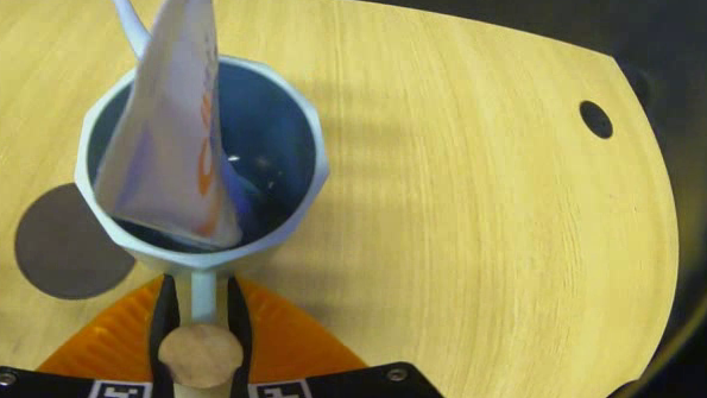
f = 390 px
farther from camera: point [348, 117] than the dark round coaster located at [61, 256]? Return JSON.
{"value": true}
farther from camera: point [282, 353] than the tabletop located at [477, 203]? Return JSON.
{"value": false}
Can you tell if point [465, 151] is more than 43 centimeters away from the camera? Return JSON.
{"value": false}
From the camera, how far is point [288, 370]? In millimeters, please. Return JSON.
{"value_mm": 89}
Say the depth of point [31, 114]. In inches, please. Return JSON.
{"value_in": 7.7}
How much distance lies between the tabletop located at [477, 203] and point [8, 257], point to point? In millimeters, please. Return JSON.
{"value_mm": 295}
